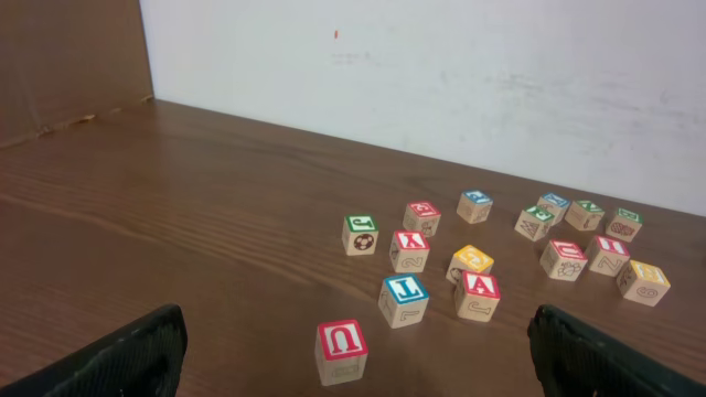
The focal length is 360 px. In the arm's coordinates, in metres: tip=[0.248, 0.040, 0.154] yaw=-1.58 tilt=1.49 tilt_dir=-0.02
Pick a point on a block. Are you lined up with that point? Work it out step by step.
Block: pixel (403, 301)
Going straight down, the gripper lands: below the picture
Gap right in the picture ~ 0.059 m
Gap up in the picture ~ 0.141 m
Picture right, in the arm's axes = (cos(yaw), sin(yaw)) = (cos(-1.58), sin(-1.58)) = (-0.009, -1.000)
Picture up, in the arm's axes = (-sin(yaw), cos(yaw)) = (1.000, -0.009)
Move = gap right * picture right + gap up * picture up = 0.059 * (-0.009, -1.000) + 0.141 * (1.000, -0.009) = (0.140, -0.060) m
New position = tip + move = (0.248, 0.040) + (0.140, -0.060) = (0.388, -0.020) m
Distance to move = sqrt(0.140**2 + (-0.060)**2) = 0.152 m
Lined up (within 0.02 m)? 0.152 >= 0.02, so no
